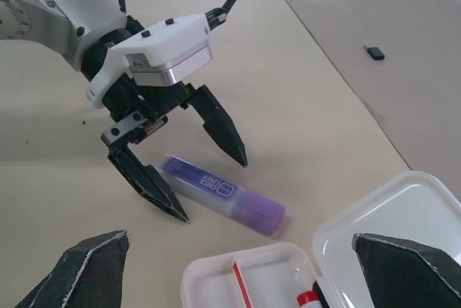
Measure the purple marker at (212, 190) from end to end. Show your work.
Real size ~ 11.2 cm
Edge pixels: (157, 164), (280, 223)
Size in pixels = sqrt((280 - 157)**2 + (223 - 164)**2) = 136 px
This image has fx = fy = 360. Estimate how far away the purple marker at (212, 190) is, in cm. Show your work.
Depth = focal length * real size / size in pixels = 360 * 11.2 / 136 = 29.6 cm
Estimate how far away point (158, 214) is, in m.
0.280
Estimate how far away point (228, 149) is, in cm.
30.0
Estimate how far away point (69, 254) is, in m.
0.075
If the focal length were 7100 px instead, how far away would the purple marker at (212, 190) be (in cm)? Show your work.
Depth = focal length * real size / size in pixels = 7100 * 11.2 / 136 = 584.7 cm
